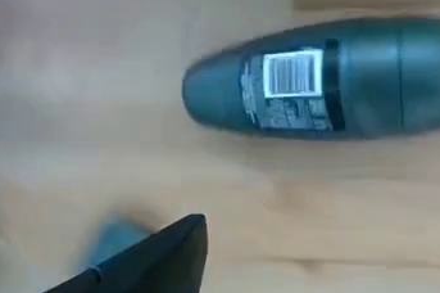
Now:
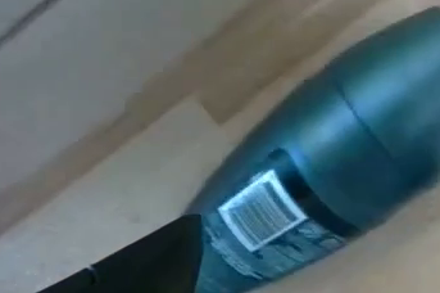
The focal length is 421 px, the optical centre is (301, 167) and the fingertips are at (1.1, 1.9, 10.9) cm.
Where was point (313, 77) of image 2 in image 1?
[381, 18]
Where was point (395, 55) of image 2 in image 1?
out of view
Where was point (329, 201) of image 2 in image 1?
[344, 98]
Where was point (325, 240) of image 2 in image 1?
[320, 120]
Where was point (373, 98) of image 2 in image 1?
[416, 53]
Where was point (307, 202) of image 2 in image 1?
[329, 88]
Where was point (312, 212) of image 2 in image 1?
[327, 97]
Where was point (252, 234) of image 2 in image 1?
[275, 84]
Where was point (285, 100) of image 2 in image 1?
[351, 20]
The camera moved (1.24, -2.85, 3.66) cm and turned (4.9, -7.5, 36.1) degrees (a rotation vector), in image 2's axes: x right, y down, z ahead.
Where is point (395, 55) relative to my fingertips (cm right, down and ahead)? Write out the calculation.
In image 1: out of view, so can't triangulate
Estimated depth ≈ 10.6 cm
Right of the camera = (x − centre x) × depth ÷ focal length = (395 − 301) × 10.6 ÷ 421 = 2.4 cm
Down from the camera = (y − centre y) × depth ÷ focal length = (55 − 167) × 10.6 ÷ 421 = -2.8 cm
Offset = (right, down, depth) − fingertips = (2.4, -2.8, 10.6) − (1.1, 1.9, 10.9) = (1.3, -4.7, -0.3) cm
Between the fingers? no
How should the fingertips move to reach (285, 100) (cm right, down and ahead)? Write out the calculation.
In image 1: (351, 20)
Lens distortion: small
Corrected for the turn = (351, 20) rotated by (-4.9, 7.5, -36.1) degrees = (318, 38)
Parallax in y = 38 − 100 = -62 px
Pixels from centre = 38 − 167 = -129 px
Depth = (focal length × move down − pixels from centre × move ahead) ÷ parallax = (421 × (-2.85) − (-129) × 3.66) ÷ (-62) = (-1199.85 − (-472.14)) ÷ (-62) = -727.71 ÷ (-62) = 11.7 cm
Right of the camera = (x − centre x) × depth ÷ focal length = (285 − 301) × 11.7 ÷ 421 = -0.4 cm
Down from the camera = (y − centre y) × depth ÷ focal length = (100 − 167) × 11.7 ÷ 421 = -1.9 cm
Offset = (right, down, depth) − fingertips = (-0.4, -1.9, 11.7) − (1.1, 1.9, 10.9) = (-1.5, -3.8, 0.8) cm
Between the fingers? no
